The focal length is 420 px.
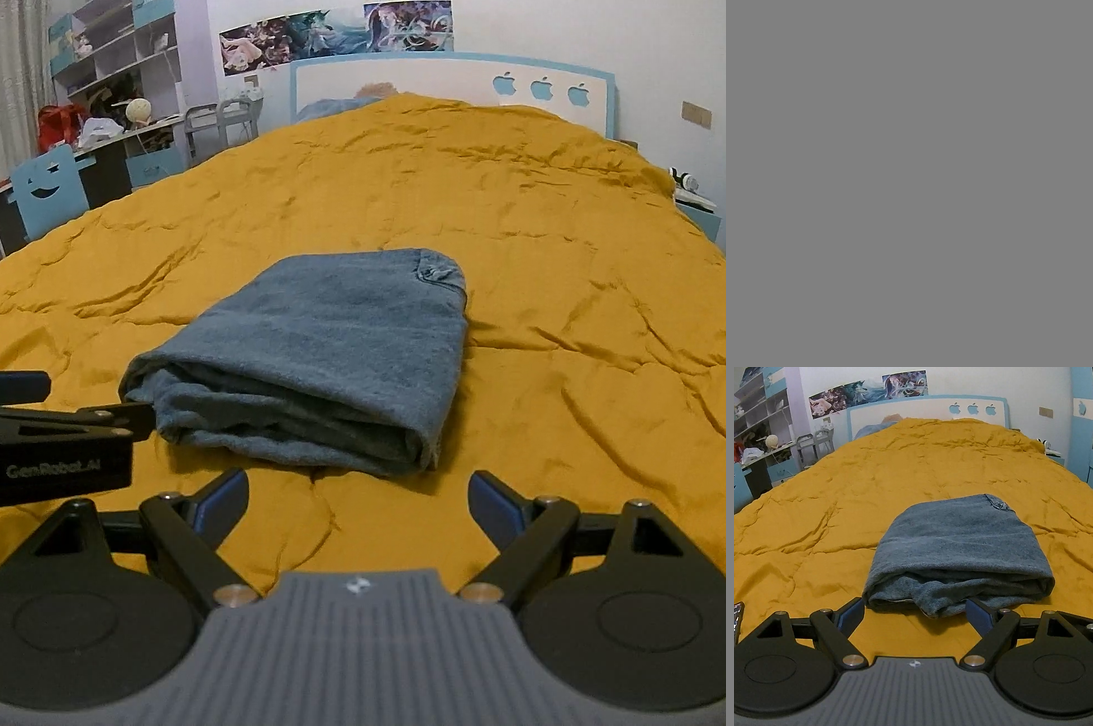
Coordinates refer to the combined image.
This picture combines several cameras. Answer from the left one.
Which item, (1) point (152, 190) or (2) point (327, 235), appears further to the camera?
(1) point (152, 190)

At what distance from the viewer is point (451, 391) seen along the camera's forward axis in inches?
10.64

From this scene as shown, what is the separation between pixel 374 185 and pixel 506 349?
0.698m

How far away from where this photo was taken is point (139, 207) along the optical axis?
0.877 m

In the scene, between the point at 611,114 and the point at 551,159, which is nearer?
the point at 551,159

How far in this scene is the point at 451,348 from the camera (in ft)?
0.978

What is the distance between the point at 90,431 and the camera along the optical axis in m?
0.123

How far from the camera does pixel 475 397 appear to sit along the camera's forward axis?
1.075 ft

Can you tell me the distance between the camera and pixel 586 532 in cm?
8.1

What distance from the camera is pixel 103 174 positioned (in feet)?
6.817

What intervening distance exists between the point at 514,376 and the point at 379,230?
0.432 m

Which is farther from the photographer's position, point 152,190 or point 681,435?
point 152,190

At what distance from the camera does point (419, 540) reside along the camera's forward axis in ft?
0.738

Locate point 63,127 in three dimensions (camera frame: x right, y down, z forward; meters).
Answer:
(-2.217, -1.781, 2.113)

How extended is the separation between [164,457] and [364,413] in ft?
0.502

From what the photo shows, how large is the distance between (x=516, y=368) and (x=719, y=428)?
21.1 centimetres

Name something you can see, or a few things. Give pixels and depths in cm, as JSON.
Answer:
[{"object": "headboard", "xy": [449, 84], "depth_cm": 165.3}]

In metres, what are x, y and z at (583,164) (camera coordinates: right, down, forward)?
(0.697, -0.641, 1.085)
